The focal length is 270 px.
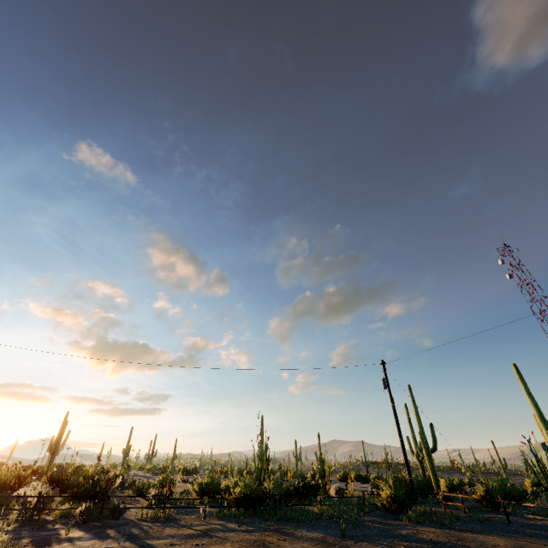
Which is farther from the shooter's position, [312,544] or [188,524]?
[188,524]

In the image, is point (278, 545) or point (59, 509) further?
point (59, 509)

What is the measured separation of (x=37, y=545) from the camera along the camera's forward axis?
8219 mm

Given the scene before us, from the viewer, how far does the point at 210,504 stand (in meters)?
17.3

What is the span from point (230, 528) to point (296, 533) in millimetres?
2665

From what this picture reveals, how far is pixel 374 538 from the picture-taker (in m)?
9.68

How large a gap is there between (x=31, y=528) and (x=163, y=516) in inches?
192

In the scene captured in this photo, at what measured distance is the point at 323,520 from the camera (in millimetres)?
12984

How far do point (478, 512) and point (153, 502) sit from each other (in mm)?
19790

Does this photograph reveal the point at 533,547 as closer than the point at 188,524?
Yes

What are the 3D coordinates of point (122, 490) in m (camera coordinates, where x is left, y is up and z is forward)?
(13.60, -19.34, 24.52)

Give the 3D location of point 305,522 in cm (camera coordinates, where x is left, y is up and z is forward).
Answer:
(-137, -1094, 1205)

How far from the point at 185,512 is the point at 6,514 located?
794cm

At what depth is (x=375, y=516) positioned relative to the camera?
14.4m

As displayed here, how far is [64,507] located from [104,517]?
6.95ft

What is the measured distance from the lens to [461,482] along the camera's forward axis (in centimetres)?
4916

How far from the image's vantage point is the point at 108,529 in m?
10.3

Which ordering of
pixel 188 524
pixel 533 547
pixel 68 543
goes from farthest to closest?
pixel 188 524, pixel 533 547, pixel 68 543

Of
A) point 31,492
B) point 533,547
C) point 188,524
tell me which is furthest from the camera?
point 31,492

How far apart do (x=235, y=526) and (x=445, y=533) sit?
8254mm

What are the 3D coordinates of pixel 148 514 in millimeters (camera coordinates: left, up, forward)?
(6245, -11957, 13641)

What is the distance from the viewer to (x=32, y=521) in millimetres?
11469

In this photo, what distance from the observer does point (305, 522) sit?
12047 mm
